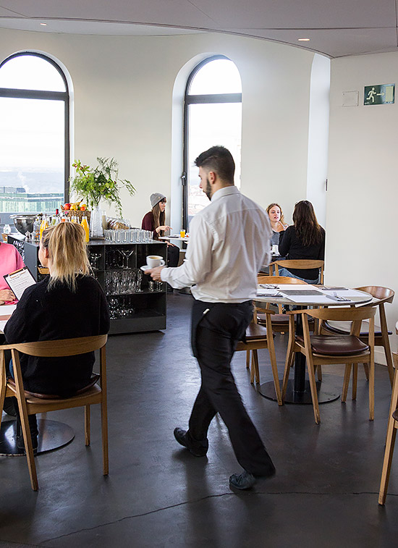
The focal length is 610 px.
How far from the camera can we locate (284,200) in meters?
8.81

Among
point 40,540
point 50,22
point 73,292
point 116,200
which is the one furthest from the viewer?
point 50,22

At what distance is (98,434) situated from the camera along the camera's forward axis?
3986mm

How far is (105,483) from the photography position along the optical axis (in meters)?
3.34

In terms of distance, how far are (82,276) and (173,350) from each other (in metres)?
2.94

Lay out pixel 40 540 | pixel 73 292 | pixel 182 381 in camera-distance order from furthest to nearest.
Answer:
pixel 182 381 → pixel 73 292 → pixel 40 540

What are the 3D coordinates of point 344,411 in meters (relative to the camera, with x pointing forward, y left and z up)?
(4.53, -1.08, -1.02)

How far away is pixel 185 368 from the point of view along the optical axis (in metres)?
5.56

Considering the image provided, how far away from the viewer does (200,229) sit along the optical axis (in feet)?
10.5

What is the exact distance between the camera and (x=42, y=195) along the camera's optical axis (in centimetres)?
1025

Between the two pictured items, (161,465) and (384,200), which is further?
(384,200)

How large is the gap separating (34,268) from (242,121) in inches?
172

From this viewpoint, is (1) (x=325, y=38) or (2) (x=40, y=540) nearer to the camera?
(2) (x=40, y=540)

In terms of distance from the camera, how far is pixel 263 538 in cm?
284

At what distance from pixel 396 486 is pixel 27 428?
79.3 inches

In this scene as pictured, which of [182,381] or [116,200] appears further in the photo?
[116,200]

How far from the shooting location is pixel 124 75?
986 cm

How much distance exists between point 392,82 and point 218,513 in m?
4.29

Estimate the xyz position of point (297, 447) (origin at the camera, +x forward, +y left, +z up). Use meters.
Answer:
(3.85, -0.62, -1.09)

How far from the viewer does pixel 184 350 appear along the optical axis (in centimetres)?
623

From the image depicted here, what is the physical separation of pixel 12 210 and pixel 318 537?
8392 mm

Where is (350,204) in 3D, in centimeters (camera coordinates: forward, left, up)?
(605, -150, 69)

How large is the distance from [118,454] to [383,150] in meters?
3.78
